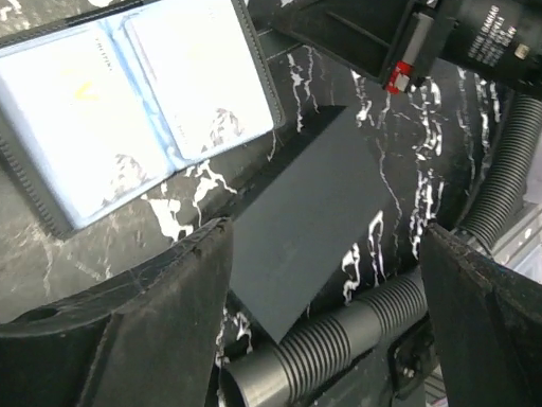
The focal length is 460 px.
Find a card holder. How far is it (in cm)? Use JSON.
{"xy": [123, 91], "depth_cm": 25.7}
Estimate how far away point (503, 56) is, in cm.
24.9
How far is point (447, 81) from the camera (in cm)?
49.9
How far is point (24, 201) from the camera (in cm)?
23.3
